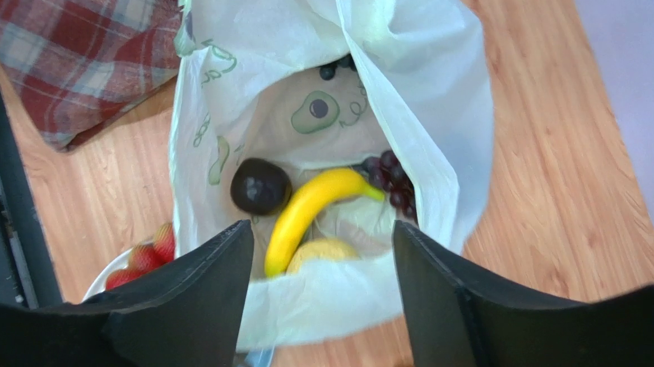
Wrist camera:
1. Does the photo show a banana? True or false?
True.
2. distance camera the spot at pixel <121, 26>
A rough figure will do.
39 centimeters.
